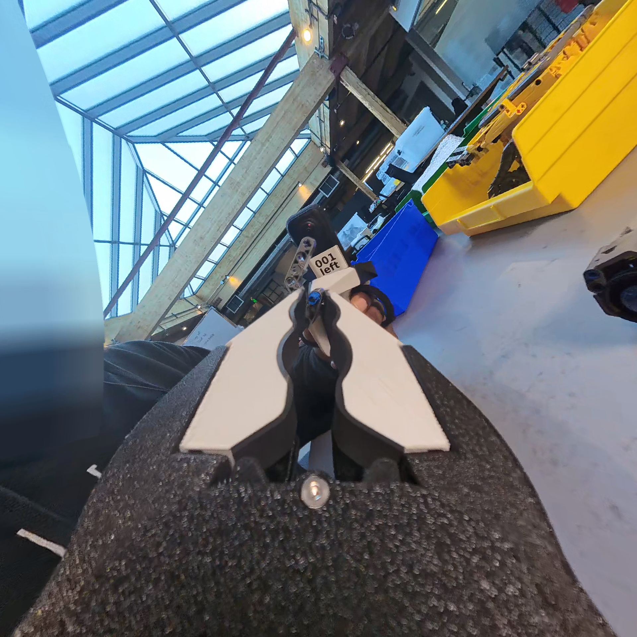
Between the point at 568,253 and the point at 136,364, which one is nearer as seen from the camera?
the point at 568,253

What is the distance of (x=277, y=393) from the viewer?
0.251 feet

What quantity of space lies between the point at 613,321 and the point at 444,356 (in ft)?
0.42

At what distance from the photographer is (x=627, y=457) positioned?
115 mm

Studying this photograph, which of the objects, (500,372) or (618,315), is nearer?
(618,315)

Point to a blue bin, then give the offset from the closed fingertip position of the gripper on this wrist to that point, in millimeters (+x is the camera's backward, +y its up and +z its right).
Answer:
(399, 255), offset (-331, 100, 147)

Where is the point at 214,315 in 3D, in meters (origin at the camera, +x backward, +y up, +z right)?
(-3.078, 0.032, -1.194)

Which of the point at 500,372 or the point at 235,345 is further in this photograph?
the point at 500,372

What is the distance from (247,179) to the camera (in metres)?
4.84

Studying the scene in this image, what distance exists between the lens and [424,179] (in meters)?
0.68

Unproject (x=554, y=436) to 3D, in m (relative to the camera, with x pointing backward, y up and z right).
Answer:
(-0.143, -0.063, 0.126)

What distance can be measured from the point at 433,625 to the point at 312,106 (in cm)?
580.0

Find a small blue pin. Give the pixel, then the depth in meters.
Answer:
(313,298), 0.142 meters

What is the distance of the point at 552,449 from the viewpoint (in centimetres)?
14.0

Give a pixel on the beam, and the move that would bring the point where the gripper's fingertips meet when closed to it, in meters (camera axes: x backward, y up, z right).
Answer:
(300, 264), offset (-0.002, 0.017, -0.010)

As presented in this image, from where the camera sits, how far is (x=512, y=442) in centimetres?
15.9

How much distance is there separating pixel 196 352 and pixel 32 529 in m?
0.27

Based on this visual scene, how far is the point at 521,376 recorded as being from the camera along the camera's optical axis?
0.18 meters

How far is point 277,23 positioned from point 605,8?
20.184 ft

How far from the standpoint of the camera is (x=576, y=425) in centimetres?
13.8
